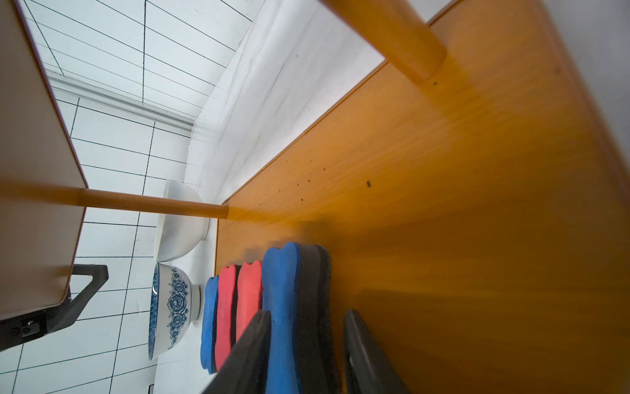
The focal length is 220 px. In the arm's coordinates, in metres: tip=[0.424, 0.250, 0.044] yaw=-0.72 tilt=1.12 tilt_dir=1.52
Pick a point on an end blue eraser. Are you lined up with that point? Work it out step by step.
End blue eraser: pixel (282, 290)
Spot straight below the gripper: (308, 323)
Gap right in the image: about -0.014 m
Gap up in the image: about 0.012 m
Image right, in the arm's axes = (cos(yaw), sin(yaw)) = (cos(-0.72), sin(-0.72)) = (0.752, -0.659)
Image up, in the arm's axes = (-sin(yaw), cos(yaw)) = (0.659, 0.752)
Move = gap right * image right + gap up * image up = -0.014 * (0.752, -0.659) + 0.012 * (0.659, 0.752) = (-0.003, 0.018) m
Goal = tip + move = (0.424, 0.250) + (-0.003, 0.018) = (0.421, 0.268) m
Distance to move = sqrt((-0.003)^2 + 0.018^2) = 0.018 m
Lined up (within 0.02 m)? 0.018 < 0.02, so yes
